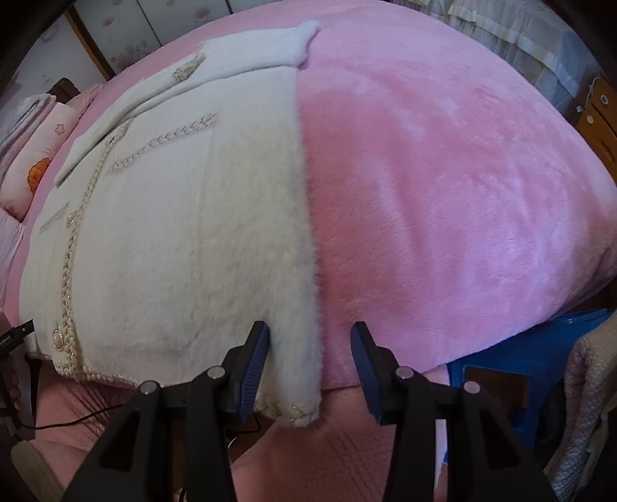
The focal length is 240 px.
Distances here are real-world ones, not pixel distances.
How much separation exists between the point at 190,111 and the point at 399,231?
0.225 metres

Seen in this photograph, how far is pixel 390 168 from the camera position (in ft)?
0.415

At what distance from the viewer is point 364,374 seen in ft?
0.285

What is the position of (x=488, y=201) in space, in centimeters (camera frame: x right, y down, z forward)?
(11.1, -3.9, 11.3)

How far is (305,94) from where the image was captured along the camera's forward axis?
162mm

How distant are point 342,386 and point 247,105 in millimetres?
214

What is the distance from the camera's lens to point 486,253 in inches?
4.26

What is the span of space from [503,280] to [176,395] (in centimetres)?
17.1

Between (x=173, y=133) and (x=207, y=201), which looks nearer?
(x=207, y=201)

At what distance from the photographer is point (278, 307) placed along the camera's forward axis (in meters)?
0.112

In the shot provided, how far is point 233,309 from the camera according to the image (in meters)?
0.116

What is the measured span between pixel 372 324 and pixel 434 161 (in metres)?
0.107

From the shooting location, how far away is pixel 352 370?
0.111 m

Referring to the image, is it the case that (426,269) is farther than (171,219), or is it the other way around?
(171,219)

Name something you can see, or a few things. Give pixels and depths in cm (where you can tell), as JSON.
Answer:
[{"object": "blue plastic stool", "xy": [513, 363]}, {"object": "pale knitted cloth", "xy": [590, 386]}, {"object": "pink plush blanket", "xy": [443, 185], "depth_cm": 11.9}]

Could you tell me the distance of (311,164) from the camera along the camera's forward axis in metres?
0.133

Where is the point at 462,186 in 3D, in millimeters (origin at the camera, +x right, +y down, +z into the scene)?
(94, -48, 117)

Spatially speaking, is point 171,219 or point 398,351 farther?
point 171,219
